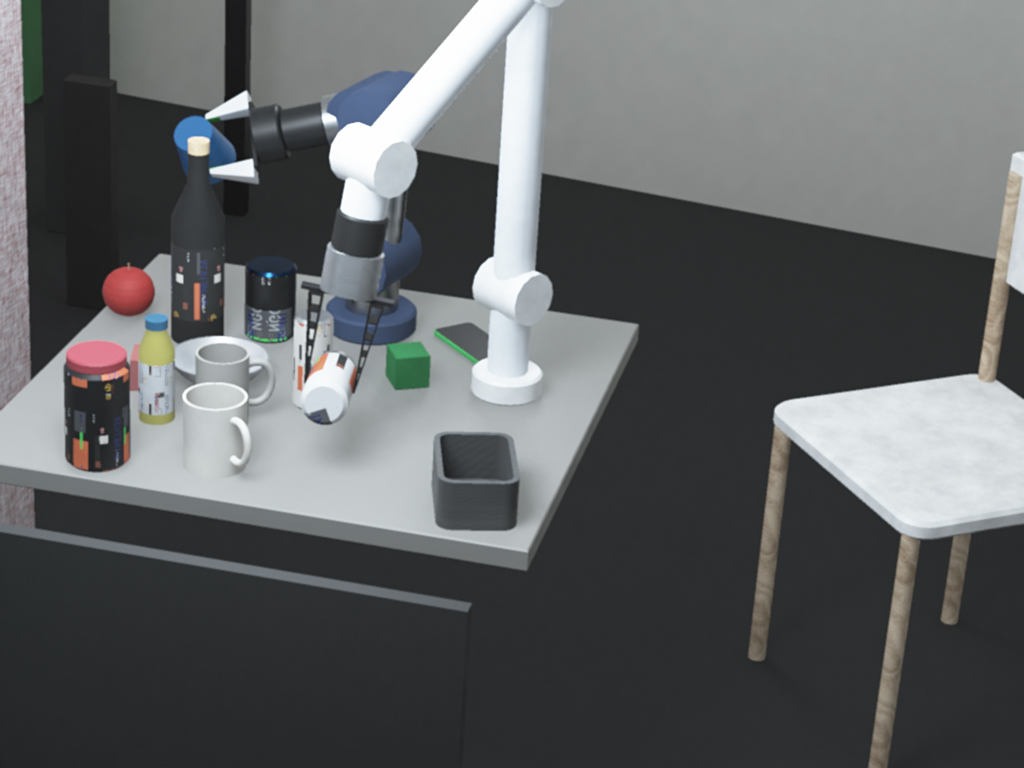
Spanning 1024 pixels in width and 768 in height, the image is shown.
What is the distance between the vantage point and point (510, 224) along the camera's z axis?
333.8 centimetres

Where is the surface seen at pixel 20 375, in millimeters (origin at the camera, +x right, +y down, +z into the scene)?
(-792, -14, 3976)

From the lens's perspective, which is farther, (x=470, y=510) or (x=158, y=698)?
(x=470, y=510)

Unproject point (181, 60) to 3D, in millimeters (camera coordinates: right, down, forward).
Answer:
(-861, -842, 6428)

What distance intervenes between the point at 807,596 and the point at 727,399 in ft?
2.611

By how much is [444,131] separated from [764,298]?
1113mm

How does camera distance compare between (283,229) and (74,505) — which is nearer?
(74,505)

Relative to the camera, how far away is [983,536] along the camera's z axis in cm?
455.0

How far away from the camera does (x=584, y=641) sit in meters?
4.126

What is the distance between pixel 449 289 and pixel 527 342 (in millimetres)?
2047

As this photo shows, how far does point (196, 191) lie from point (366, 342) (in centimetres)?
33.4

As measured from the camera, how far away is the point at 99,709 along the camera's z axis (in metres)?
2.846

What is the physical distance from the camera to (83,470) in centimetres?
318.1

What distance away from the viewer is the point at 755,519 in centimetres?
455.8

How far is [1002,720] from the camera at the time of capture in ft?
13.055

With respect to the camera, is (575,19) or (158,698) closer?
(158,698)

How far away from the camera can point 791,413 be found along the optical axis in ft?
12.808

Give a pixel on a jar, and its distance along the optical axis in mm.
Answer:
[329, 388], 3137 mm

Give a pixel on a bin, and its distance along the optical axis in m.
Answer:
(475,481), 3.074 m
